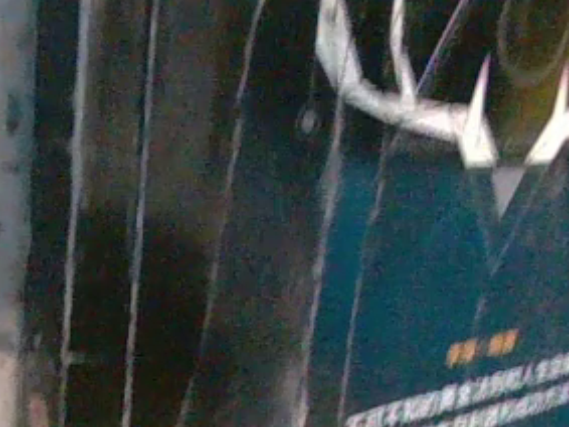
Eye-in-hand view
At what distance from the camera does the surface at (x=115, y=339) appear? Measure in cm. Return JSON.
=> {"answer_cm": 8.5}
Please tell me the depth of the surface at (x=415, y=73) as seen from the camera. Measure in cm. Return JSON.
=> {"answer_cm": 10.4}
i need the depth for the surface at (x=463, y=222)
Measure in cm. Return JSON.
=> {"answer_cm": 11.8}
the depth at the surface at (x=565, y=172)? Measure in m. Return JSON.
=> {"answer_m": 0.133}
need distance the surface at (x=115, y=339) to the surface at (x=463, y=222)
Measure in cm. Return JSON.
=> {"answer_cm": 5.6}
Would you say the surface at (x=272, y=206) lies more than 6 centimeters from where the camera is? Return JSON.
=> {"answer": true}
